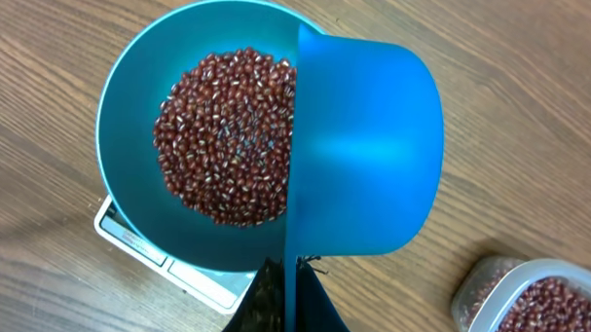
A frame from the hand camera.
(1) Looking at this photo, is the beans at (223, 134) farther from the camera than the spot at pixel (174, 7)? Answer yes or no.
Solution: No
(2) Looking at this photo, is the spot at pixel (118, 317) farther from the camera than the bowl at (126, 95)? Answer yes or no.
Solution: Yes
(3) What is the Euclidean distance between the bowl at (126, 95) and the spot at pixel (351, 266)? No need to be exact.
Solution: 24 centimeters
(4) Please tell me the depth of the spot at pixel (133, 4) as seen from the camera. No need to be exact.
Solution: 28 centimeters
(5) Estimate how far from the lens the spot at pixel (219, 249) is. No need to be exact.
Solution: 22 centimeters
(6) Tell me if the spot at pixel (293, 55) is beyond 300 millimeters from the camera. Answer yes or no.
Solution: No
